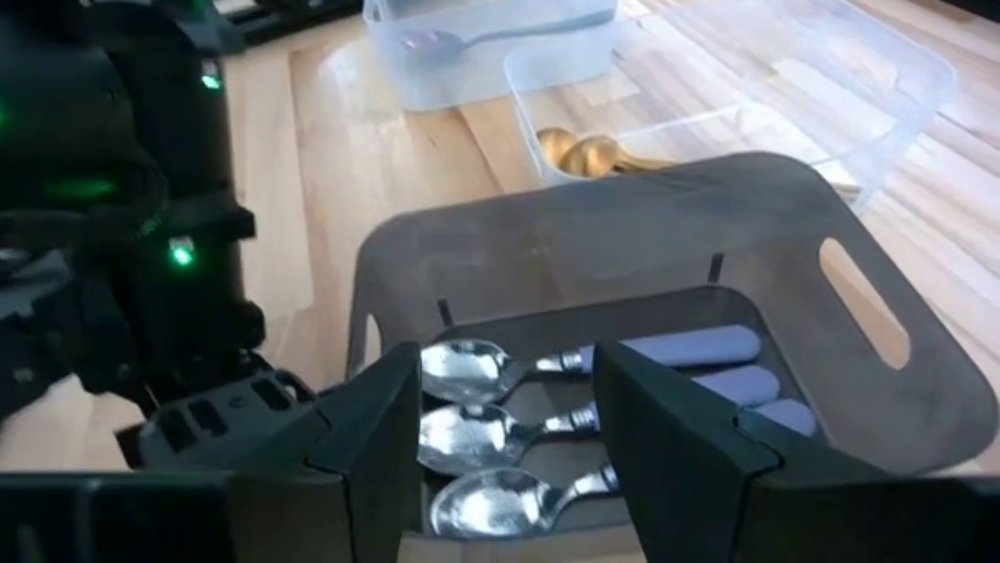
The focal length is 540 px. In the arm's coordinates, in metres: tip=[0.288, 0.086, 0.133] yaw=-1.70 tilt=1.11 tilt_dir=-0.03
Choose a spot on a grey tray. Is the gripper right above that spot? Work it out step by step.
Grey tray: pixel (602, 264)
Going straight down, the gripper lands at: (562, 547)
Error right in the picture: about 0.036 m
Error up in the picture: about 0.122 m
Picture right, in the arm's axes = (cos(yaw), sin(yaw)) = (cos(-1.70), sin(-1.70)) = (-0.129, -0.992)
Picture up, in the arm's axes = (-sin(yaw), cos(yaw)) = (0.992, -0.129)
Move = error right * picture right + error up * picture up = 0.036 * (-0.129, -0.992) + 0.122 * (0.992, -0.129) = (0.116, -0.051) m
New position = tip + move = (0.288, 0.086) + (0.116, -0.051) = (0.404, 0.035) m
Distance to move = sqrt(0.116^2 + (-0.051)^2) = 0.127 m
Lined up (within 0.02 m)? 0.127 >= 0.02, so no
